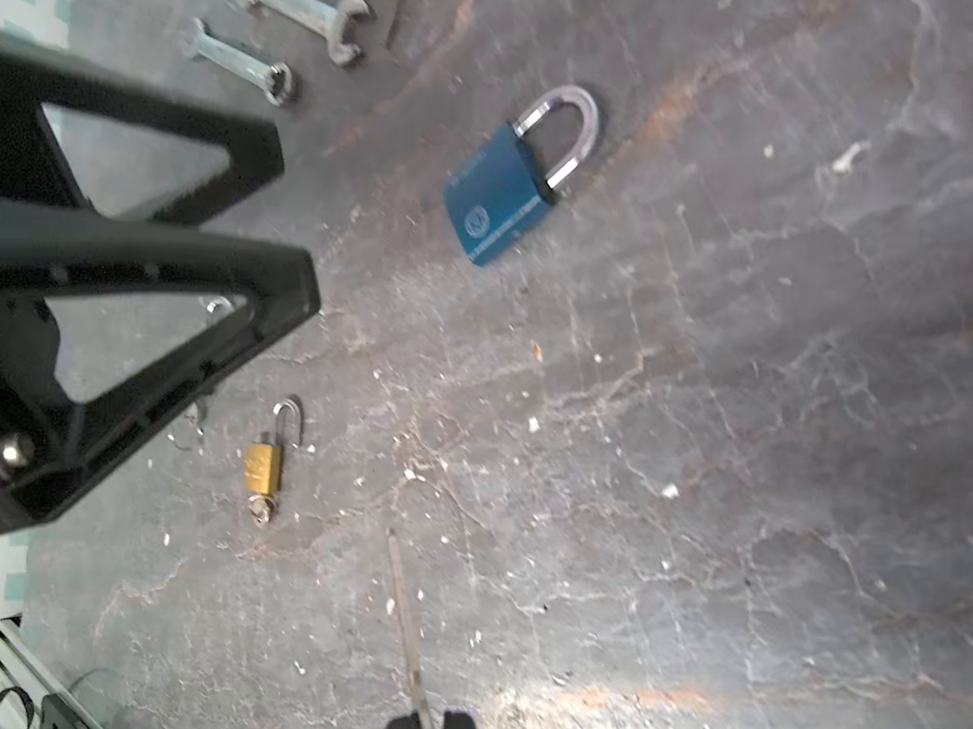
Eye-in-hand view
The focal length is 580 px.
Input: Which of the dark padlock at x=496, y=198 or the brass padlock at x=265, y=454 could the wrist camera touch with a longer straight move?
Output: the brass padlock
Input: Cutting away the image from the top down, is the brass padlock at x=265, y=454 gone before the dark padlock at x=496, y=198?
Output: no
Input: If the photo were cut along a vertical line running between the dark padlock at x=496, y=198 and the brass padlock at x=265, y=454, which piece would hold the dark padlock at x=496, y=198, the left or right one?
Output: right
Input: Splitting the picture with one vertical line so the dark padlock at x=496, y=198 and the brass padlock at x=265, y=454 land on different sides, which side gets the brass padlock at x=265, y=454: right or left?
Output: left
Input: A robot ignoring depth compares the image sizes of the dark padlock at x=496, y=198 and the brass padlock at x=265, y=454. Would it overestimate or underestimate the true size of the brass padlock at x=265, y=454 relative to the dark padlock at x=496, y=198?
Output: underestimate
